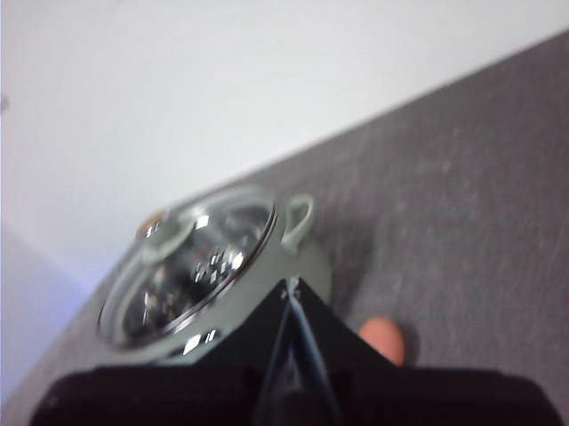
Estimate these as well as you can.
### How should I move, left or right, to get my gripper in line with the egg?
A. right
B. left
A

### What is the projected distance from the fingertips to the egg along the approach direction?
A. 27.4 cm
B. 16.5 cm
B

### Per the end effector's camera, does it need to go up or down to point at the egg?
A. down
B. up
A

